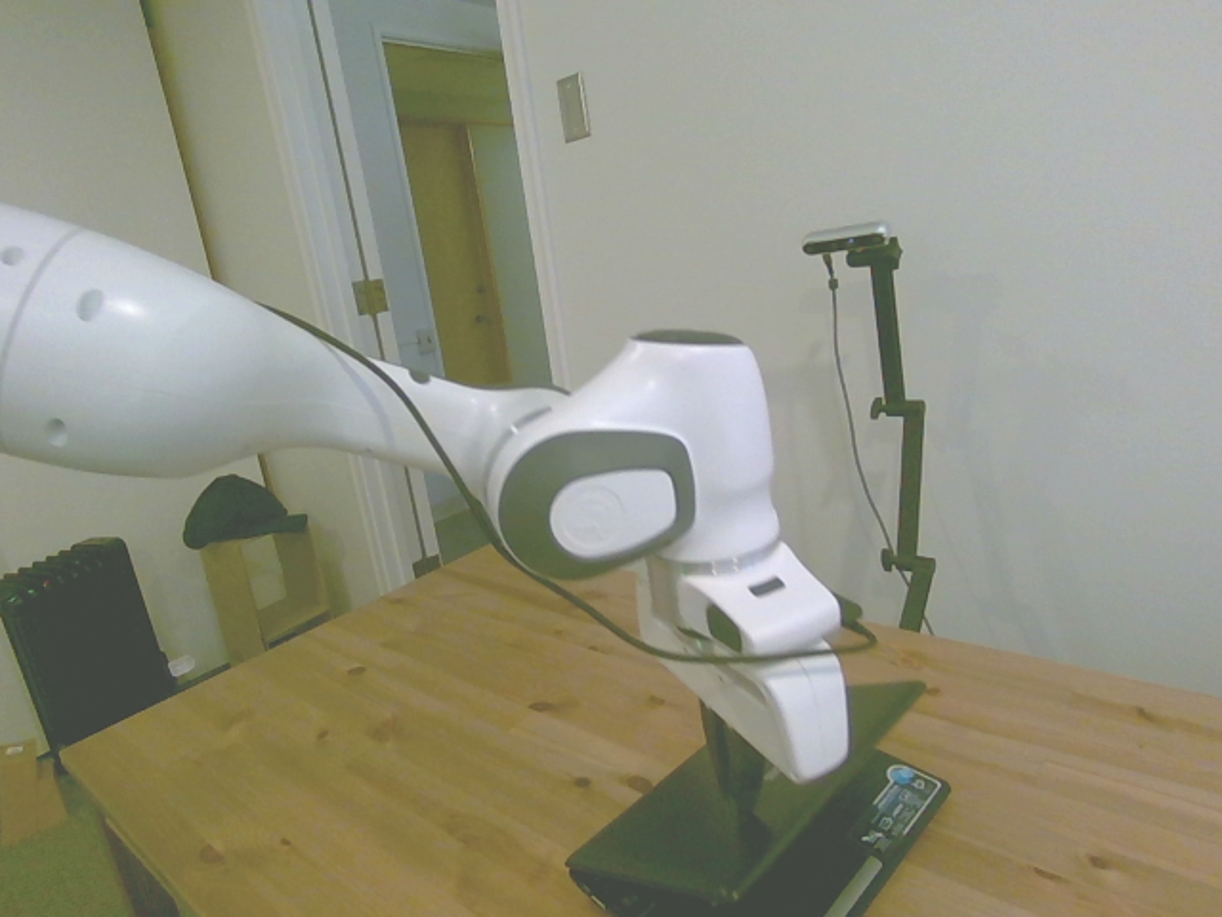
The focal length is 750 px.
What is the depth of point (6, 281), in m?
0.302
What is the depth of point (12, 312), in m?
0.301
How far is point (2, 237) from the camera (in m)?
0.309
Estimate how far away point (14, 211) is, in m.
0.326
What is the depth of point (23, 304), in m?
0.302
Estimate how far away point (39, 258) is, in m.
0.311
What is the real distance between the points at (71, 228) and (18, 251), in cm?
3.1
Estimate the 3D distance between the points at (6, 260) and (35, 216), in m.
0.036
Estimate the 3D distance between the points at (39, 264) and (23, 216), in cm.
3.4
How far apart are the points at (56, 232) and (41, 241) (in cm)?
1.1
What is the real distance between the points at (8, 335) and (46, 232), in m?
0.052
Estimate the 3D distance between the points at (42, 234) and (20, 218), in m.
0.013
